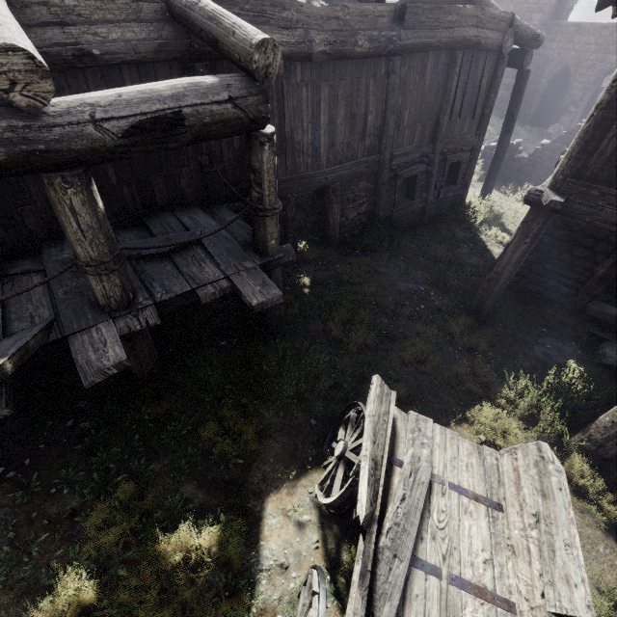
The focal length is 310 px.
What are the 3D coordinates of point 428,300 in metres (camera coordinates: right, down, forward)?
(3.04, -0.21, 7.82)

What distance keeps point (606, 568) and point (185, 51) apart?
887cm

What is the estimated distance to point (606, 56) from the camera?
820 inches

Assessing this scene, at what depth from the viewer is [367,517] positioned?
102 inches

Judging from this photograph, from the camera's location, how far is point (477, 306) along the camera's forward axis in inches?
286

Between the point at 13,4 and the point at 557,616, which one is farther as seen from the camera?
the point at 13,4

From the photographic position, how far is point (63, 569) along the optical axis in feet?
9.40

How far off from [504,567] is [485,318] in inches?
218

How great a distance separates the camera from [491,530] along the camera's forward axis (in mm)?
3119

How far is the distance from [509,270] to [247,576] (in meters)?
6.88

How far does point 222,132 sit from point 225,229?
2.10 metres

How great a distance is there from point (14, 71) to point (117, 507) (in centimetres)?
414

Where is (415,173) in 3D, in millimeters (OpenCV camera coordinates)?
(3280, -4171, 9500)

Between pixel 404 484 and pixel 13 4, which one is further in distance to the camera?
pixel 13 4

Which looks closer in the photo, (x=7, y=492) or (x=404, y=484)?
(x=404, y=484)

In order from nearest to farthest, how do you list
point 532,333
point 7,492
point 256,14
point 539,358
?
point 7,492
point 256,14
point 539,358
point 532,333

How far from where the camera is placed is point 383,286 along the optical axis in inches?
314

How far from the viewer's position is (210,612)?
274cm

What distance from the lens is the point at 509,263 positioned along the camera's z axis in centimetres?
644

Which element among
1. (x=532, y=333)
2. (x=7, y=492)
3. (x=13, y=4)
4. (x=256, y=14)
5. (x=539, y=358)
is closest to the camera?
(x=7, y=492)

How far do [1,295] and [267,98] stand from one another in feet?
14.2

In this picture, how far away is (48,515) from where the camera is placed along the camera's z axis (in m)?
3.21

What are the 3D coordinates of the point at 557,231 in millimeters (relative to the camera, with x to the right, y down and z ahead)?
(6074, -1868, 7520)
